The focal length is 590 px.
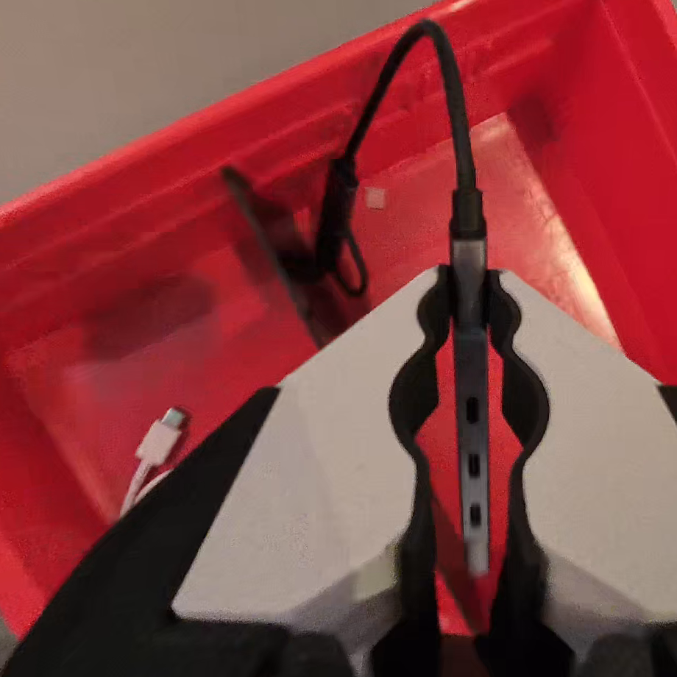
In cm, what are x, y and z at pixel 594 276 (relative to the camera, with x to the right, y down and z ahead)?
(12.5, -3.0, 26.3)

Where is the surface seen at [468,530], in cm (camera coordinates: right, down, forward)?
(3.8, 5.3, 16.0)

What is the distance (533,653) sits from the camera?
0.21m

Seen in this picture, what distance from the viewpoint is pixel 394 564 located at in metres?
0.07

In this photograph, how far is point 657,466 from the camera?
72 mm

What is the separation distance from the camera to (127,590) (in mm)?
73

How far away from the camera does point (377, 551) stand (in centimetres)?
7.0

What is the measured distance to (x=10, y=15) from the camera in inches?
11.33

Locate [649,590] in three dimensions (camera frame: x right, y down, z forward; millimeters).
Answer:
(35, 28, 59)

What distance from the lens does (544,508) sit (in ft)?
0.23

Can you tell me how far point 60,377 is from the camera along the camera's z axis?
29.3 cm

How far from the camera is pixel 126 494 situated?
0.29 meters
